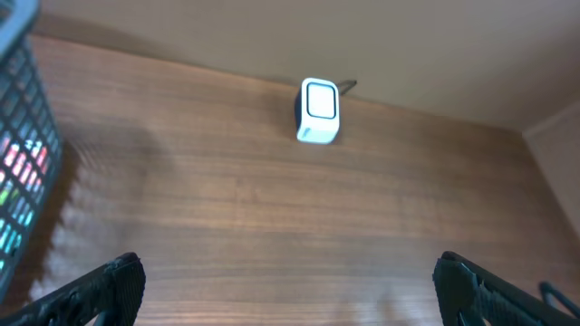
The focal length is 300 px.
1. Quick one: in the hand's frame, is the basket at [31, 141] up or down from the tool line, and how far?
The gripper should go 2.6 inches down.
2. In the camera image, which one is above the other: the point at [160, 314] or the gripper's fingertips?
The gripper's fingertips appear above the point at [160, 314] in the camera image.
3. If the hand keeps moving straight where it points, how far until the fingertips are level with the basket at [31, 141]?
Around 10.7 inches forward.
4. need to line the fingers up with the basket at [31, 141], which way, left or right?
I'd say left.
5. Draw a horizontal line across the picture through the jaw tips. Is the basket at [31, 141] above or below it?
In the picture, the basket at [31, 141] is above the jaw tips.
